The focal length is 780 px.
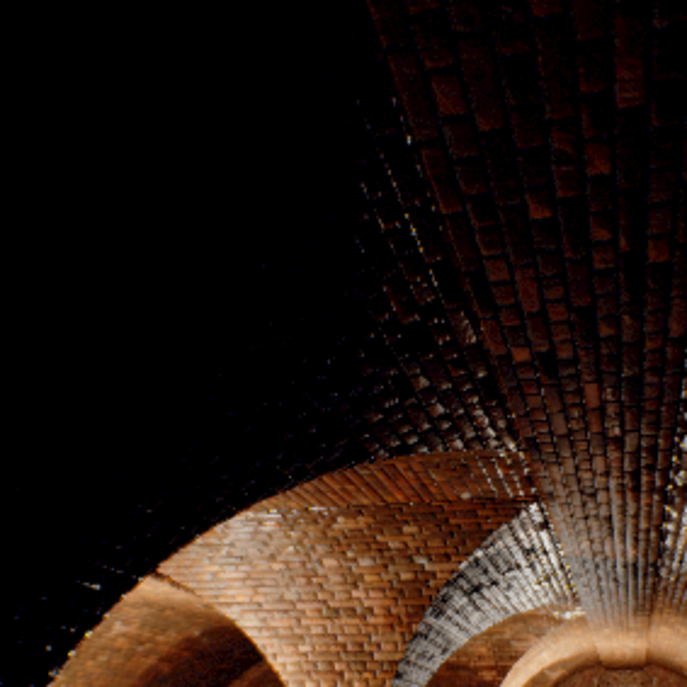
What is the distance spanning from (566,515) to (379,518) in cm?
142

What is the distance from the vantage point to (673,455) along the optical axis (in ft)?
14.6

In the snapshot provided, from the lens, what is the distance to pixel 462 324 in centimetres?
332

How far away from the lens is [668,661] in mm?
12887

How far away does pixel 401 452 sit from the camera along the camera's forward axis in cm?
414

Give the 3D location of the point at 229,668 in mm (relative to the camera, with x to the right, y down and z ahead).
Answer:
(-1915, 5461, 12529)

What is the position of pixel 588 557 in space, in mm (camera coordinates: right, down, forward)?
(2130, 1841, 6312)

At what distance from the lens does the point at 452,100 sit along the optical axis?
7.19 ft

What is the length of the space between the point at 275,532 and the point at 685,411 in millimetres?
3476

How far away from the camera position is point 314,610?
6600mm

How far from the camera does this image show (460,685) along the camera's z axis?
10.6 metres

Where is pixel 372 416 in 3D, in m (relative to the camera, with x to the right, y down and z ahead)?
(0.15, 0.37, 3.75)

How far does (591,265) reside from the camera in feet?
8.98

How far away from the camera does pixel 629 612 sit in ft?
28.3

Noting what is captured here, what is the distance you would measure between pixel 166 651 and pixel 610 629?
6.35 meters
